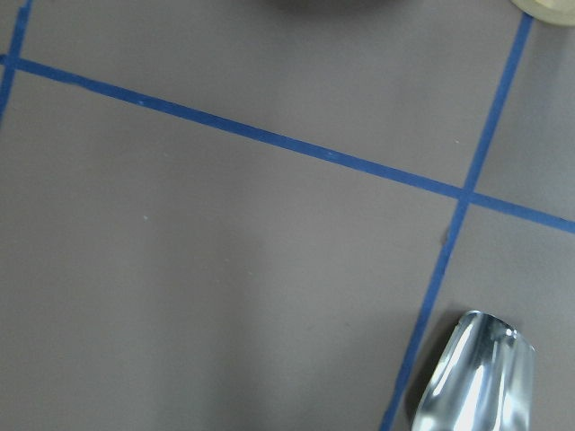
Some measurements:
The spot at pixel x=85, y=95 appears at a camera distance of 34.9 cm.
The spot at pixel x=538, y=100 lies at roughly 35.3 cm from the camera.
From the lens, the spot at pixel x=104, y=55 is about 34.6 cm away.
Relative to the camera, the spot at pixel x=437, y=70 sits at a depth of 34.9 cm.
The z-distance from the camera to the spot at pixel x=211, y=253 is 36.2 cm.
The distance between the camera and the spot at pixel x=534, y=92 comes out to 35.2 cm.
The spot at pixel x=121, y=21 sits 34.3 cm from the camera.
